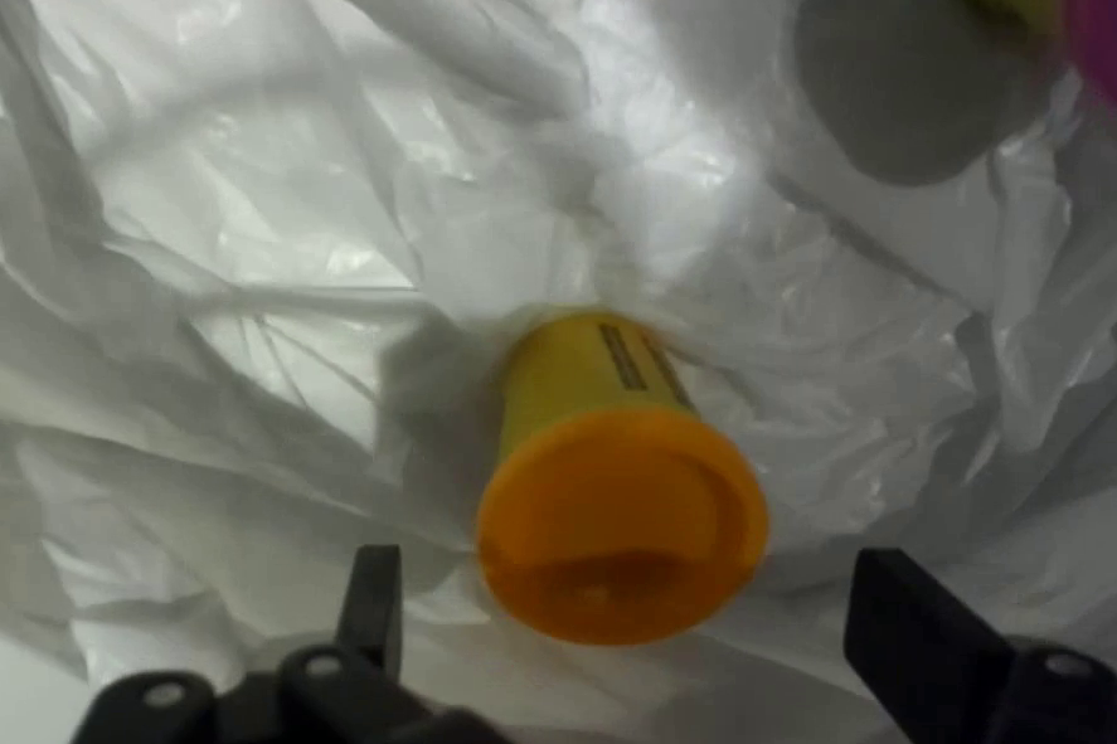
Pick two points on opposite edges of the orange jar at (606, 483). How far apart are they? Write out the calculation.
Actual size ~ 4.7 cm
Endpoints: (484, 576), (697, 415)
Size in the image = sqrt((697 - 484)**2 + (576 - 415)**2) = 267 px
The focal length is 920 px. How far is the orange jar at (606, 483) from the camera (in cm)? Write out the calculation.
Depth = focal length * actual size / size in the image = 920 * 4.7 / 267 = 16.2 cm
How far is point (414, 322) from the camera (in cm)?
18.3
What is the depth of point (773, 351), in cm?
19.8
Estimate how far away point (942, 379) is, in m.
0.200
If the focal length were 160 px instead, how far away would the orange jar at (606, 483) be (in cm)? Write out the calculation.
Depth = focal length * actual size / size in the image = 160 * 4.7 / 267 = 2.8 cm
